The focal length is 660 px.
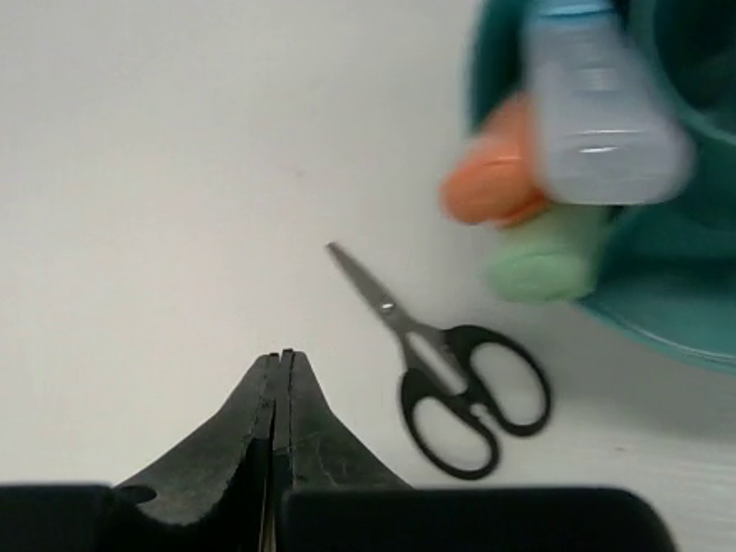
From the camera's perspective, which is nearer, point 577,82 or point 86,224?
point 577,82

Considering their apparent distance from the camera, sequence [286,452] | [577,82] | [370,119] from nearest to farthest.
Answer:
[286,452] → [577,82] → [370,119]

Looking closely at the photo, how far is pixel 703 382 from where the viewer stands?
9.37 inches

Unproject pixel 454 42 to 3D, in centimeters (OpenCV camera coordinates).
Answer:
(3.6, -9.9, 28.5)

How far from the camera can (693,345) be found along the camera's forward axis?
198mm

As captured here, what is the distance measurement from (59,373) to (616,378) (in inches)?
11.19

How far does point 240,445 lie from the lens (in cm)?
9.0

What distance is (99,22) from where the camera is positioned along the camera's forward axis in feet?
1.212

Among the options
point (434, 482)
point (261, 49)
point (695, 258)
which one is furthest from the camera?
point (261, 49)

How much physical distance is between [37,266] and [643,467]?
32.6 cm

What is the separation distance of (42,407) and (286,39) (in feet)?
0.793

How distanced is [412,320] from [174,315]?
0.126 metres

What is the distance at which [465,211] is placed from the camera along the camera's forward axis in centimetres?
15.1

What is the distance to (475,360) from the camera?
26.8cm

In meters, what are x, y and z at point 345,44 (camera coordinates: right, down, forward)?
(-0.011, -0.107, 0.305)

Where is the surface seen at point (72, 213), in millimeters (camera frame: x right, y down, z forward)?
(-169, -36, 363)

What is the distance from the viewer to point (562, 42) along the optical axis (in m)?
0.156

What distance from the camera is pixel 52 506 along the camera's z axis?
0.032 metres

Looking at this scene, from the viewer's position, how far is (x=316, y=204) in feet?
0.994

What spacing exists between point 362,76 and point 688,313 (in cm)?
16.9

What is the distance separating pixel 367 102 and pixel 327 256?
0.234 feet

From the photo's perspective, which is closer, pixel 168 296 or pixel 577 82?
pixel 577 82

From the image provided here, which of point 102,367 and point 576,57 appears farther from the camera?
point 102,367
